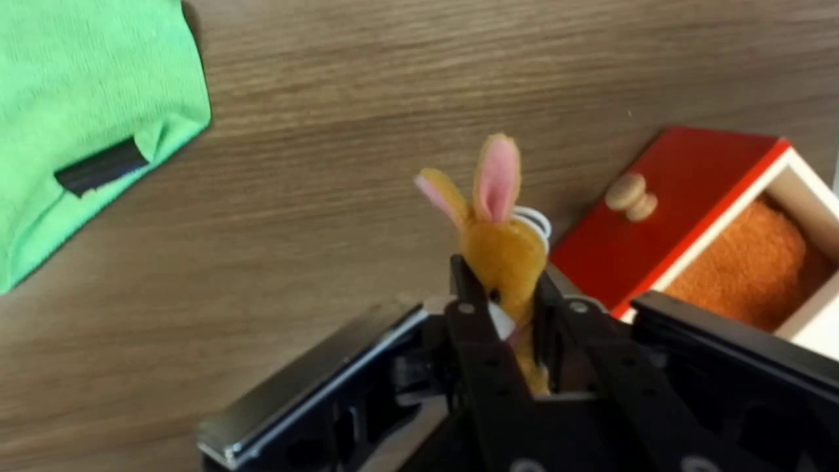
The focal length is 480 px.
Identify whichever of the red-fronted wooden drawer and the small orange-brown long-eared plush-looking toy lies farther from the camera. The red-fronted wooden drawer
I'm wondering whether the black strip is less wide than 0.04 m. Yes
Kindly provide the distance between the small orange-brown long-eared plush-looking toy near x=503, y=252 and the brown wooden tabletop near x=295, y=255. About 0.201 m
Tell me how long the black strip is, end to end. About 0.049 m
i need the depth for the bright-green fabric cloth About 0.265 m
